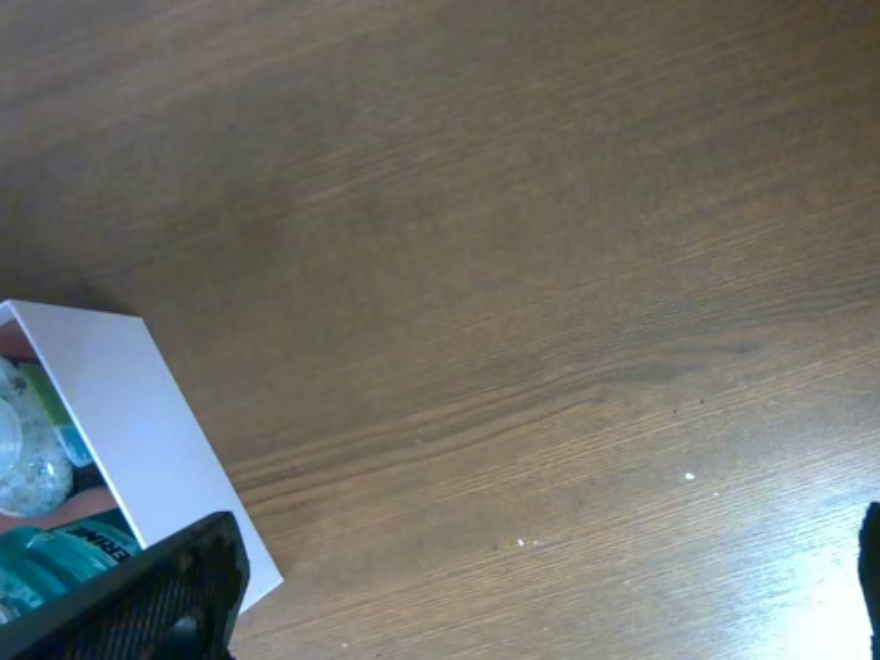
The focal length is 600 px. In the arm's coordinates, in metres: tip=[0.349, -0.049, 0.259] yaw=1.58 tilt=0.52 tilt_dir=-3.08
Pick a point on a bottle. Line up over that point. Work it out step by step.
Bottle: at (15, 440)
Where the gripper would land: (545, 428)
Gap right in the picture ≈ -0.232 m
Gap up in the picture ≈ -0.001 m
Picture right, in the arm's axes = (cos(yaw), sin(yaw)) = (cos(1.58), sin(1.58)) = (-0.009, 1.000)
Picture up, in the arm's axes = (-sin(yaw), cos(yaw)) = (-1.000, -0.009)
Move = gap right * picture right + gap up * picture up = -0.232 * (-0.009, 1.000) + (-0.001) * (-1.000, -0.009) = (0.003, -0.232) m
Goal = tip + move = (0.349, -0.049) + (0.003, -0.232) = (0.352, -0.281) m
Distance to move = sqrt(0.003^2 + (-0.232)^2) = 0.232 m
Lined up before the move (within 0.02 m)? 0.232 >= 0.02, so no
